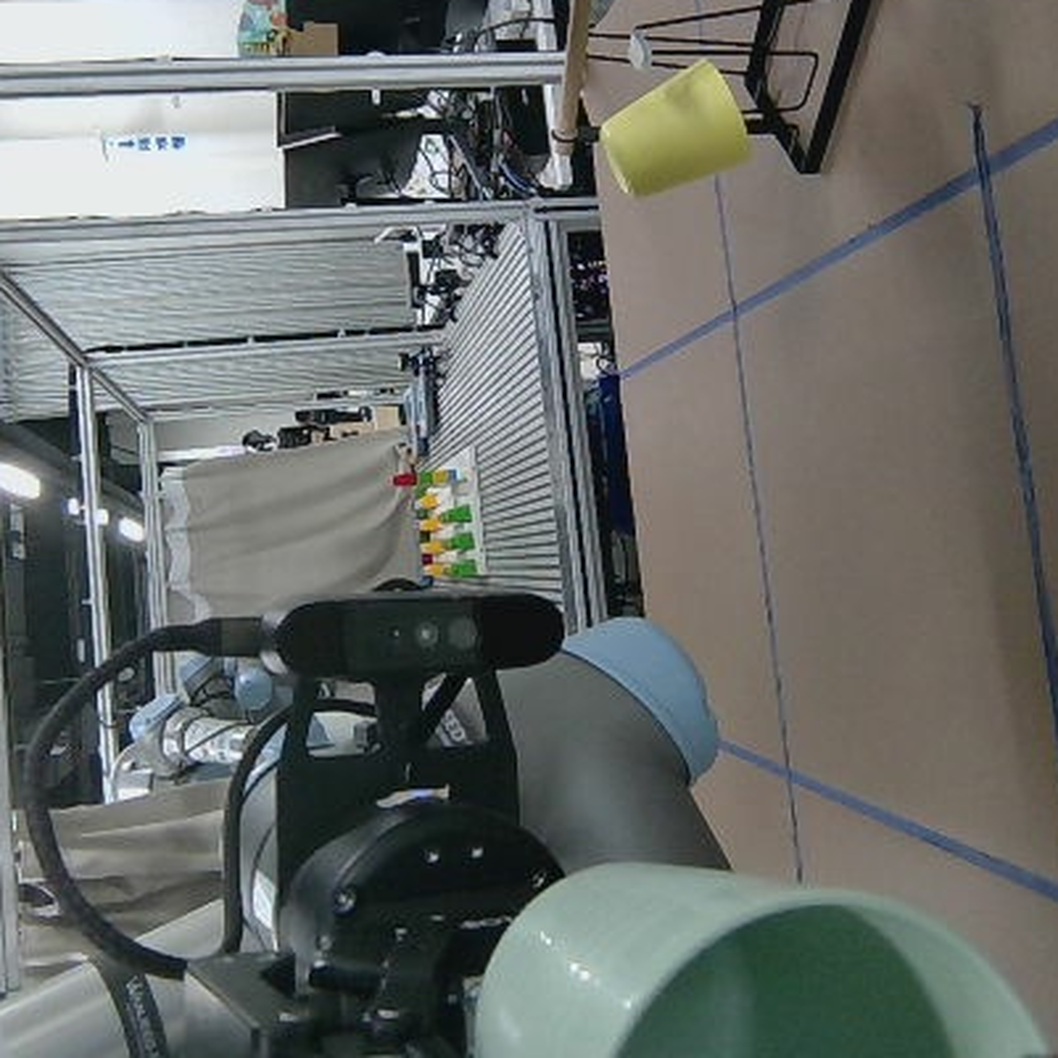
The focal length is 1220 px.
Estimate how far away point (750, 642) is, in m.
1.113
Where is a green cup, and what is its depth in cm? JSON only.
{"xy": [634, 959], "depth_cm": 21.0}
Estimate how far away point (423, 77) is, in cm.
142.4
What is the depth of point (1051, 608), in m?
0.658
